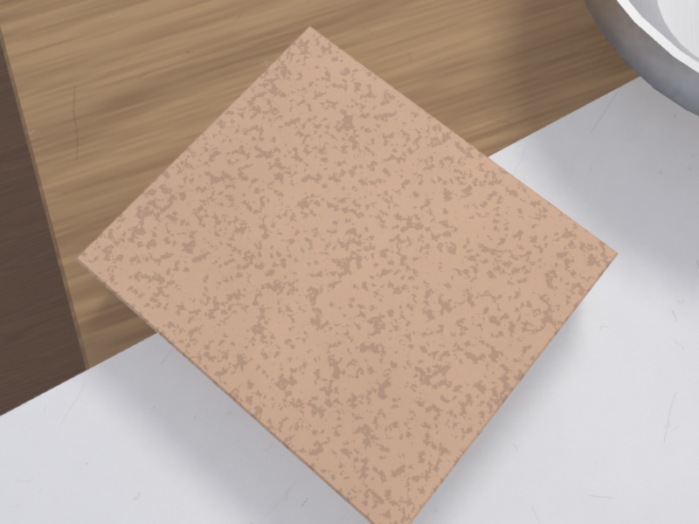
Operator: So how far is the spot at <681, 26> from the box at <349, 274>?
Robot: About 7.0 in.
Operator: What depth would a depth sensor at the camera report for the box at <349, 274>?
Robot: About 8.5 in.
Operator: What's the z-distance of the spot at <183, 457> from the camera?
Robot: About 9.2 in.
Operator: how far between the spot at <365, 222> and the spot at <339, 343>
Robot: About 1.6 in.
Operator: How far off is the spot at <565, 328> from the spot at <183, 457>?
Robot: About 5.5 in.
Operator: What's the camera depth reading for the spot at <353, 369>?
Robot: About 8.1 in.
